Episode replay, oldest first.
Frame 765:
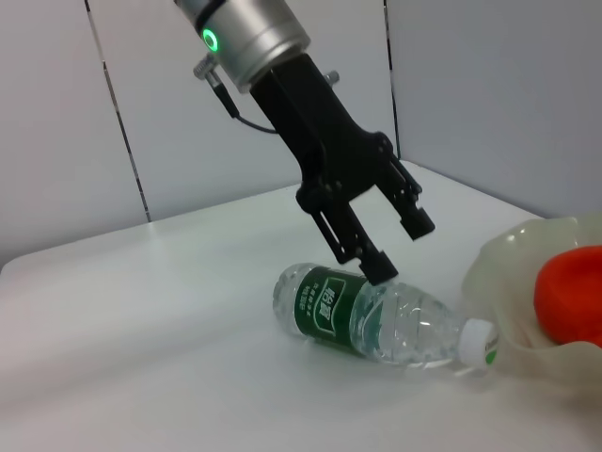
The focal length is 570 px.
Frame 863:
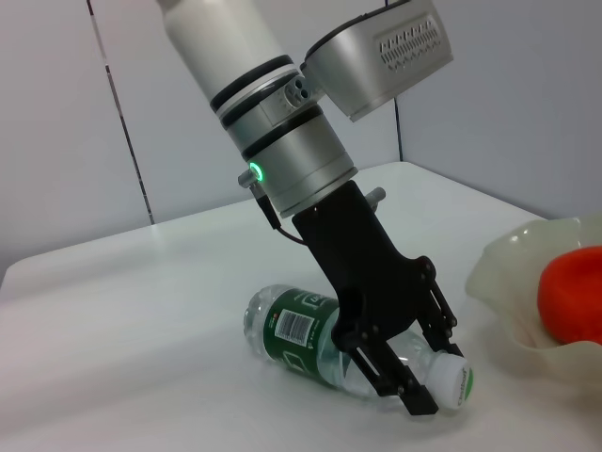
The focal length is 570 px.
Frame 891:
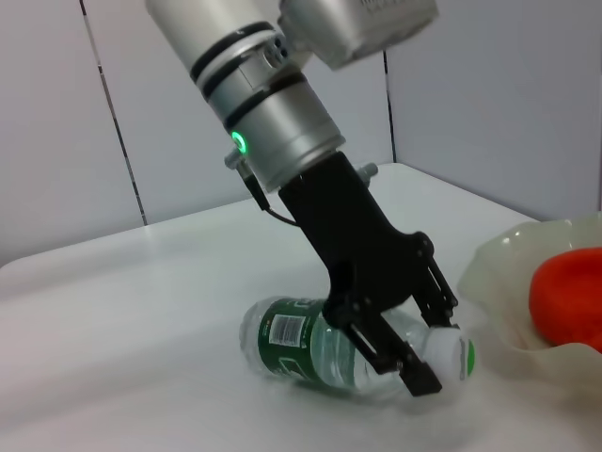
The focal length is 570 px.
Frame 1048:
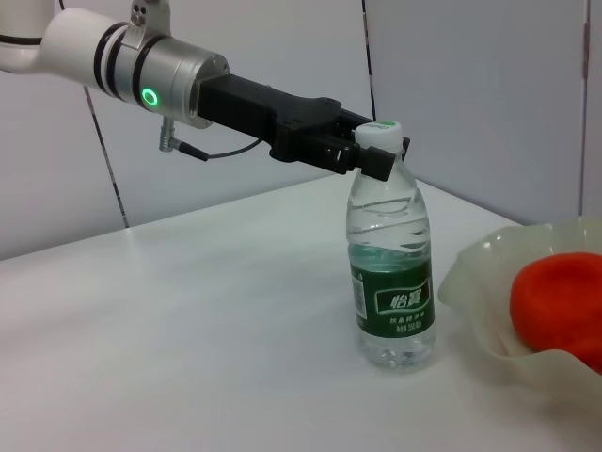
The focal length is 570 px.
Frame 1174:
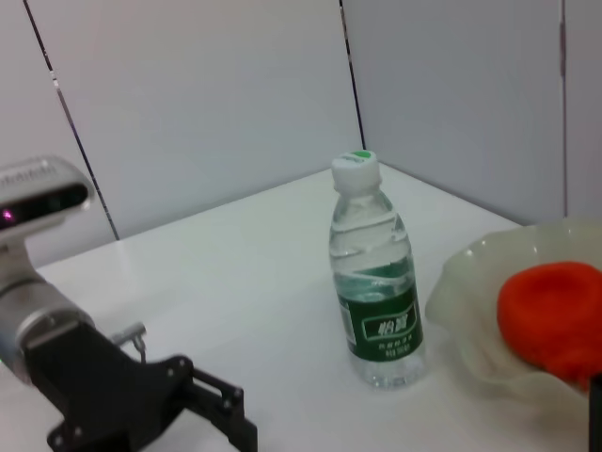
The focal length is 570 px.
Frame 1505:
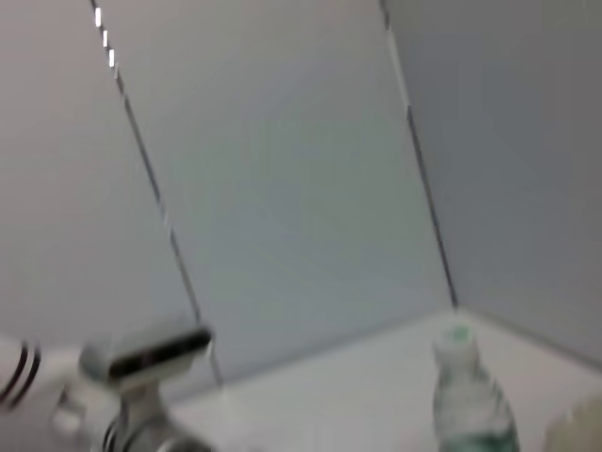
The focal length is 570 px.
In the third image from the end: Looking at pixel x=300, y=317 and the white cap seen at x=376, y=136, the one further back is pixel x=300, y=317.
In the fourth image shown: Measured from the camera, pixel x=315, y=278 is 0.589 metres away.
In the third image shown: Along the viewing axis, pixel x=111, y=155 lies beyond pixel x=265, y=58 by 0.478 metres.
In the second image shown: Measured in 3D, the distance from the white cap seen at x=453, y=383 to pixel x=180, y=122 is 0.577 metres.
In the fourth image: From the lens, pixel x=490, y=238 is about 0.480 metres away.
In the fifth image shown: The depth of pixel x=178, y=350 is 0.538 metres.
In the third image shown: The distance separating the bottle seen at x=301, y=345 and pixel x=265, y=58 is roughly 0.189 metres.
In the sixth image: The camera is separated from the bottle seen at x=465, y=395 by 0.412 metres.
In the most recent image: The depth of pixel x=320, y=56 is 0.834 metres.
